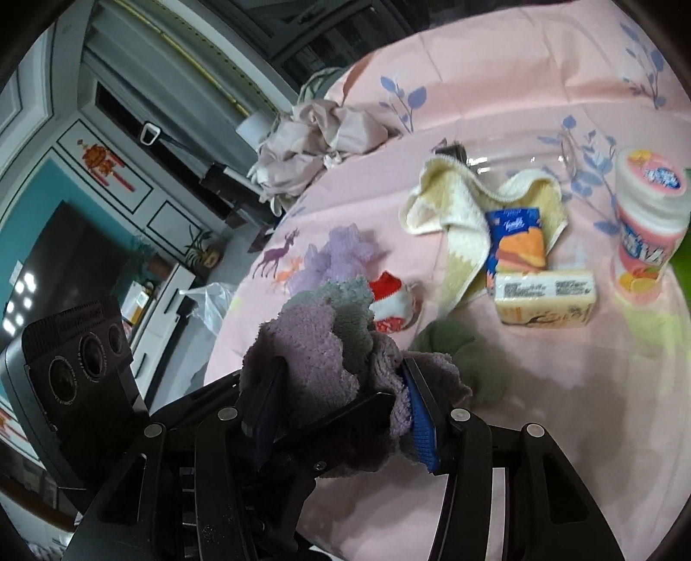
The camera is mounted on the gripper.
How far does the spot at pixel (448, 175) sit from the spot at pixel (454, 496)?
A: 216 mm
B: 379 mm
A

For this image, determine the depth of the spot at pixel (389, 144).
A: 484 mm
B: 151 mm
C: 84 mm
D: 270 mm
A

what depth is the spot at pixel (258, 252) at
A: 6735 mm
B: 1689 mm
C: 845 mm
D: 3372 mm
B

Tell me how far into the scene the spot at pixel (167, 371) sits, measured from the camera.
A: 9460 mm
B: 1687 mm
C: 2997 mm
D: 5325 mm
B

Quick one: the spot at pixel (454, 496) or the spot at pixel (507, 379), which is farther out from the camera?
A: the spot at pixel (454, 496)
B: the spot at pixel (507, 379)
B

